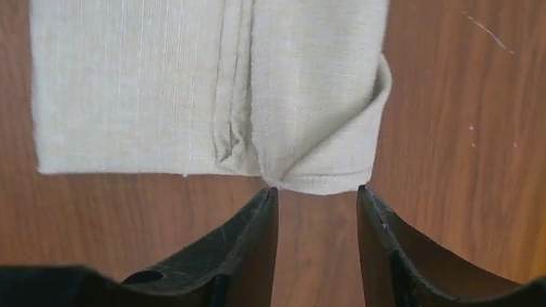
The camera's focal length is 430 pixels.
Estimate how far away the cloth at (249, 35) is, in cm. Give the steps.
Real size ~ 16.8 cm
Endpoints: (32, 35), (383, 35)
Apparent size = 383 - 32 = 351 px
Depth = focal length * real size / apparent size = 430 * 16.8 / 351 = 20.6 cm
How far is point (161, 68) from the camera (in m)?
0.21
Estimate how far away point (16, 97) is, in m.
0.20
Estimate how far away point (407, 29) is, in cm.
24.1
